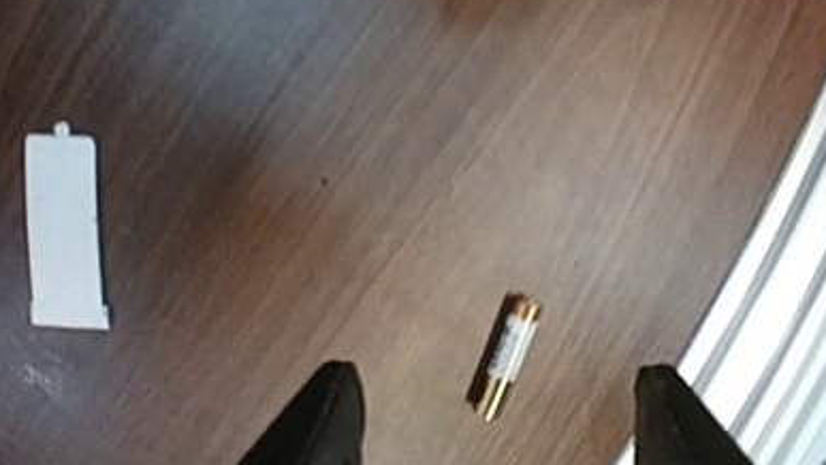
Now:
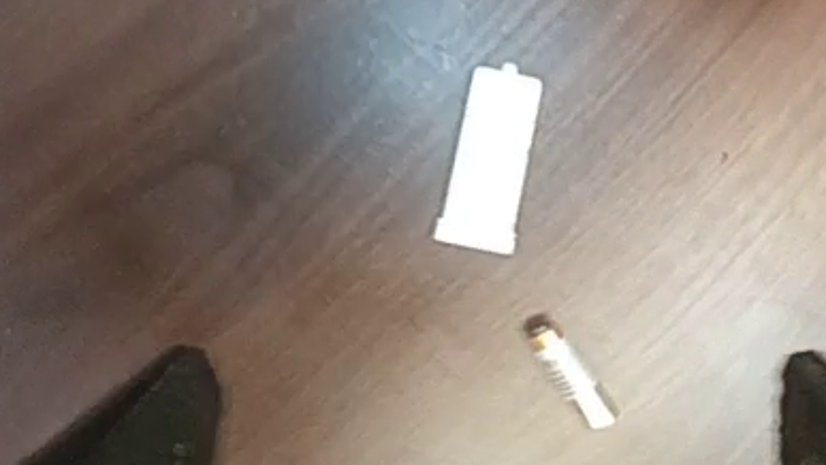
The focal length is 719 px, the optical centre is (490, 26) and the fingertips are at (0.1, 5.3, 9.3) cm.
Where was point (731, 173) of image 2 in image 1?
[336, 199]
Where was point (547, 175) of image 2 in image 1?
[129, 233]
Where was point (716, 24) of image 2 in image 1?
[290, 26]
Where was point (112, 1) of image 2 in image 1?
out of view
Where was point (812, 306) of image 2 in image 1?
[479, 327]
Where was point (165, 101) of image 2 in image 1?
out of view
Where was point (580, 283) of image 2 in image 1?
[192, 345]
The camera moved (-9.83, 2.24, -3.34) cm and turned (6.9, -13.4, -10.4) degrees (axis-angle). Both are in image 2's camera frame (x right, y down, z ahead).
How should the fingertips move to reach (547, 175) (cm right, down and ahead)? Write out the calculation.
In image 1: (129, 233)
Lens distortion: too large to triangulate
Depth ≈ 24.7 cm
Right of the camera = (x - centre x) · depth / focal length = (547 - 490) · 24.7 / 719 = 2.0 cm
Down from the camera = (y - centre y) · depth / focal length = (175 - 26) · 24.7 / 719 = 5.1 cm
Offset = (right, down, depth) - fingertips = (2.0, 5.1, 24.7) - (0.1, 5.3, 9.3) = (1.9, -0.2, 15.4) cm
Between the fingers? no
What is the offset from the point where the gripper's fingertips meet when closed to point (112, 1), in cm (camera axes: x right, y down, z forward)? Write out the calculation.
In image 1: out of view, so can't triangulate
Depth ≈ 24.7 cm
Right of the camera ≈ -14.3 cm
Down from the camera ≈ -1.0 cm
Offset = (right, down, depth) - fingertips = (-14.3, -1.0, 24.7) - (0.1, 5.3, 9.3) = (-14.4, -6.3, 15.4) cm
Between the fingers? no
